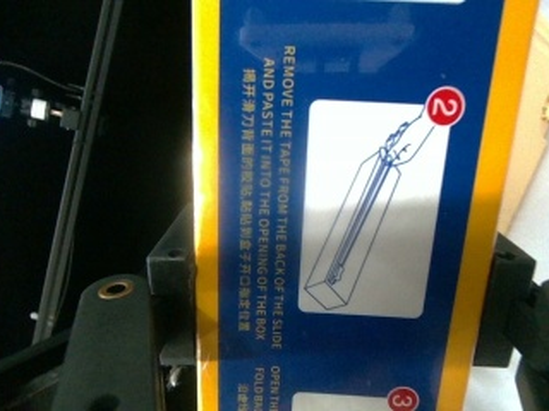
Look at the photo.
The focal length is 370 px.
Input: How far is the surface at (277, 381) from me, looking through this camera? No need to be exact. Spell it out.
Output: Three inches
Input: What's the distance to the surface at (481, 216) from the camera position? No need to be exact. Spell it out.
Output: Three inches
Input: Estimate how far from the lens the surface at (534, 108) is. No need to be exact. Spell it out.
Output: Eleven inches
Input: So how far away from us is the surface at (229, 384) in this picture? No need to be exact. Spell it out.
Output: Three inches
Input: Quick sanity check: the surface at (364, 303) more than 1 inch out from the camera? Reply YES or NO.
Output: YES
